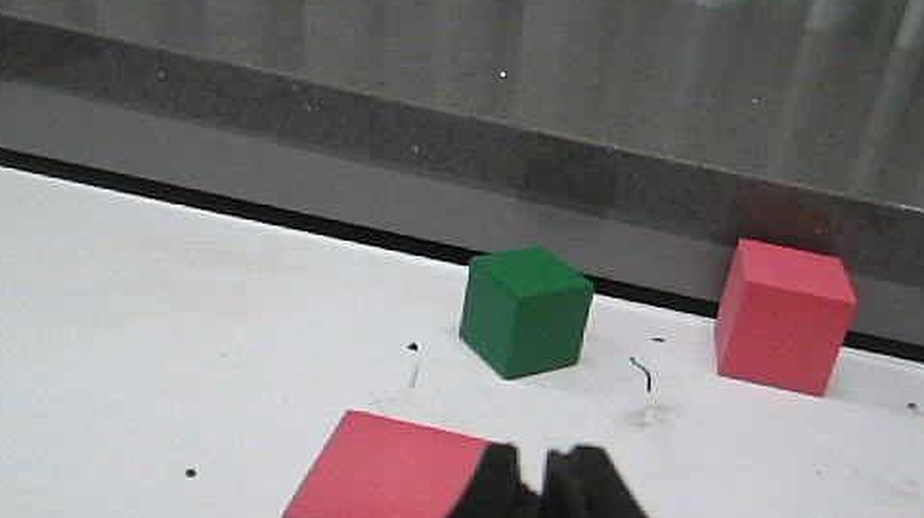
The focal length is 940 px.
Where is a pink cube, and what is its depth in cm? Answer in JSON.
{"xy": [789, 302], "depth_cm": 49.5}
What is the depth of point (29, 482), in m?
0.357
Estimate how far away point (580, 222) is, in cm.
57.1
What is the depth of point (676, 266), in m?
0.575
